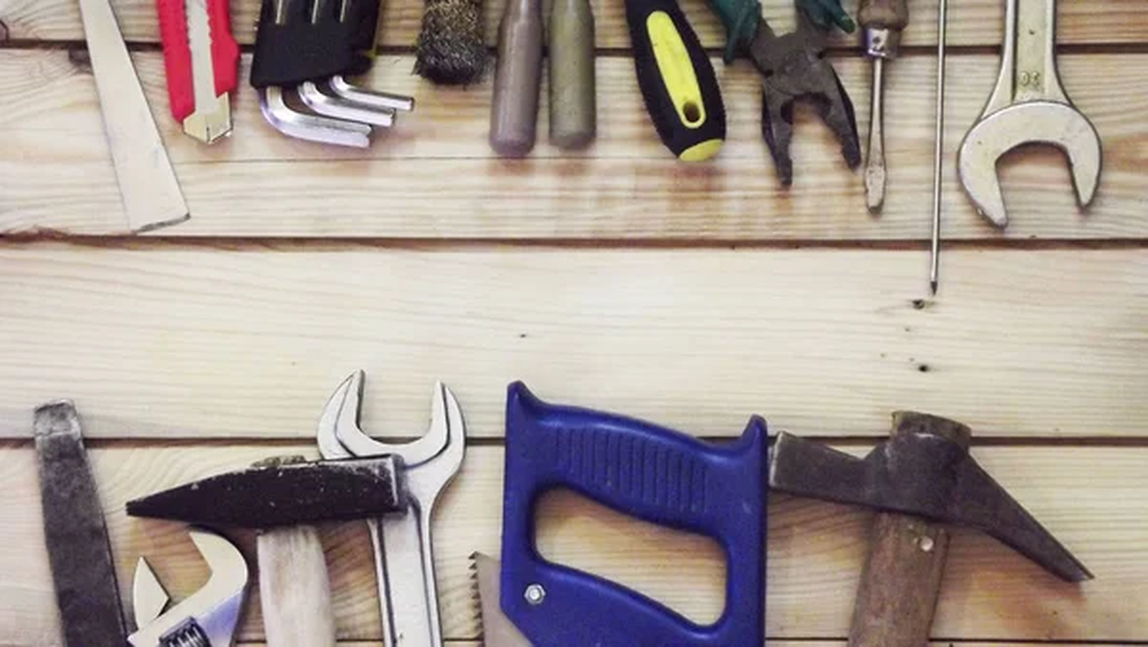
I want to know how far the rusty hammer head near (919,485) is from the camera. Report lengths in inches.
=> 30.9 in
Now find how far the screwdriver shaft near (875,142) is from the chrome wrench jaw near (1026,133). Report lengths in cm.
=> 6.4 cm
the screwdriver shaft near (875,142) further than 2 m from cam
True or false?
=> False
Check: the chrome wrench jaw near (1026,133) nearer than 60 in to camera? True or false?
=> True
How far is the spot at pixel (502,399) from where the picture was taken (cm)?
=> 82.2 cm
